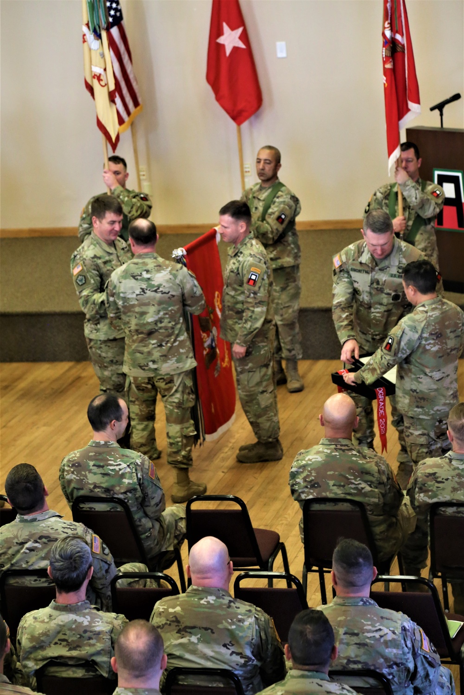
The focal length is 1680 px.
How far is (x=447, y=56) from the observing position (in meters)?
17.3

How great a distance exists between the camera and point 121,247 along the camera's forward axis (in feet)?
37.9

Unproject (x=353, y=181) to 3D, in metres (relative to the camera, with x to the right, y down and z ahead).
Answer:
(1.36, -1.85, 18.83)

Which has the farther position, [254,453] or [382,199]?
[382,199]

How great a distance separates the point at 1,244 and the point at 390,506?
44.2ft

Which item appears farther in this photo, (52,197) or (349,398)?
(52,197)

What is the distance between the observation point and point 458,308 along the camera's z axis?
9.10 m

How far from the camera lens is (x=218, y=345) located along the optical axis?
39.1ft

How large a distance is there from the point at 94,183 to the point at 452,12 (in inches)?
208

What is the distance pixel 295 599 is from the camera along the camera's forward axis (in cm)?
639

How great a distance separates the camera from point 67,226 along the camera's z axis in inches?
820

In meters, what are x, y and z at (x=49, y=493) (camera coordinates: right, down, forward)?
(-1.23, 0.99, 11.39)

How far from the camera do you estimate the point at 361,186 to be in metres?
18.8

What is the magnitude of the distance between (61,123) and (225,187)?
2.17m

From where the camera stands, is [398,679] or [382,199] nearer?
[398,679]

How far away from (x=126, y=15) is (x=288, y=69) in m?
2.00

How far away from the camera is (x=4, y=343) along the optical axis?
16372mm

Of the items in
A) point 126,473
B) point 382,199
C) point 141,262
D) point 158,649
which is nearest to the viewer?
point 158,649

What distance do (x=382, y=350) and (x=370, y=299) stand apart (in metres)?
1.24

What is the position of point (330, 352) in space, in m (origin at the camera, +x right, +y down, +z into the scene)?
(0.89, 0.04, 15.22)

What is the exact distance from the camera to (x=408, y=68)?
12.9 metres

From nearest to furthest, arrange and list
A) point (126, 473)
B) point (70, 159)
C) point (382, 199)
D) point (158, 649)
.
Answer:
1. point (158, 649)
2. point (126, 473)
3. point (382, 199)
4. point (70, 159)

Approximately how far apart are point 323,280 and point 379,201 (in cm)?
214
